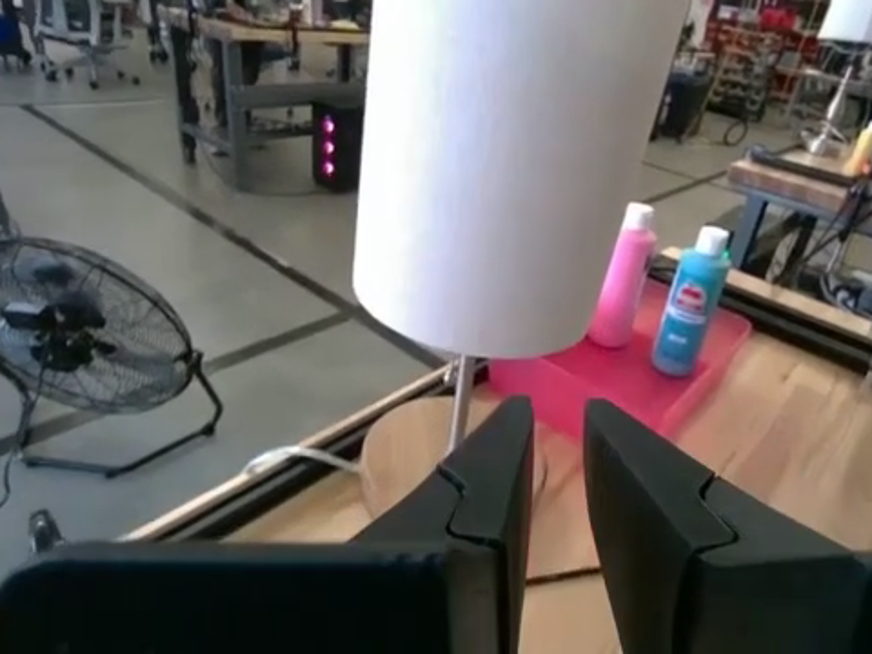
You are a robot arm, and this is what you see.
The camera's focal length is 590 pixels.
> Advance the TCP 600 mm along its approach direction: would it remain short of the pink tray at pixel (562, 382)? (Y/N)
N
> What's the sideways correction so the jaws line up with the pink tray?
right by 37 mm
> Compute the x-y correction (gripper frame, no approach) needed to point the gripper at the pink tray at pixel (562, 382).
right by 37 mm, down by 163 mm
